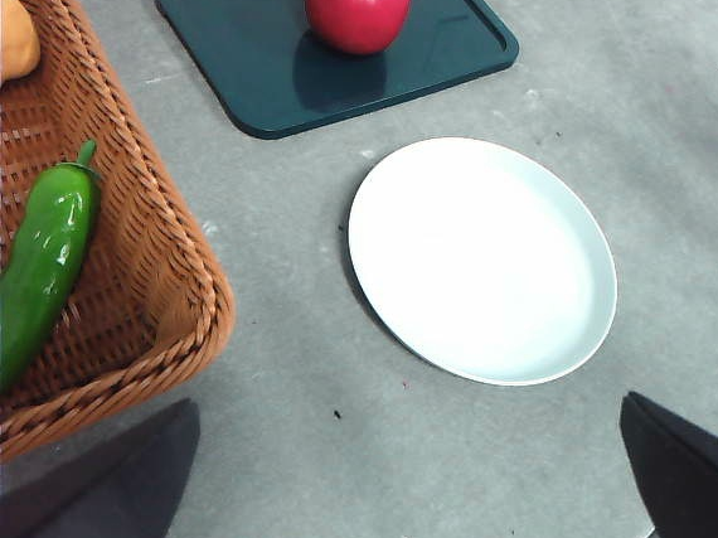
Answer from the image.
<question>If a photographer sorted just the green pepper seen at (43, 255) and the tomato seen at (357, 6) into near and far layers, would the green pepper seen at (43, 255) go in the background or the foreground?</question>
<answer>the foreground</answer>
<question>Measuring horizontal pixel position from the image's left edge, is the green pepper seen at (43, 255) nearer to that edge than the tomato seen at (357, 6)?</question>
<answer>yes</answer>
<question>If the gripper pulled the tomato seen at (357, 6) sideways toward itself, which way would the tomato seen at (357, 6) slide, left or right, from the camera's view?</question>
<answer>right</answer>
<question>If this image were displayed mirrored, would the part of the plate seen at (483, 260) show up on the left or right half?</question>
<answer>left</answer>
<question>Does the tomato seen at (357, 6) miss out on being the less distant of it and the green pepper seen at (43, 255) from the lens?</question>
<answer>yes</answer>
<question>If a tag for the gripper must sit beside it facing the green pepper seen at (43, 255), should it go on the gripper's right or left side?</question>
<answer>left</answer>
